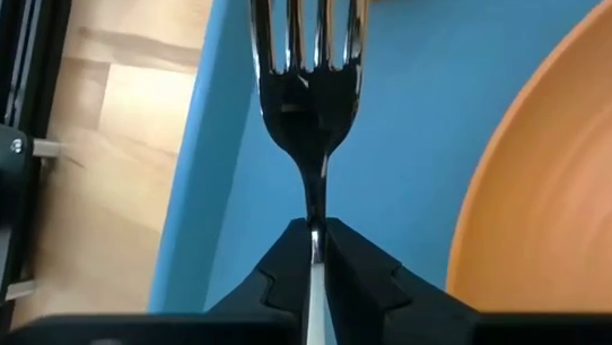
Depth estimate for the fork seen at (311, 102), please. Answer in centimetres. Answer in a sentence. I'd say 9 centimetres.
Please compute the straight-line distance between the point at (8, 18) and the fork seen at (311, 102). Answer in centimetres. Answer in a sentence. They're about 31 centimetres apart.
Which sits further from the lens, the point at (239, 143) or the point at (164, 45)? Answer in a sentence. The more distant is the point at (164, 45).
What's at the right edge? It's part of a round orange dish, like a plate or bowl.
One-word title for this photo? Fork
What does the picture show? A black gripper holds a shiny metal fork over a blue tray, with a round orange dish to the right and a wooden surface to the left.
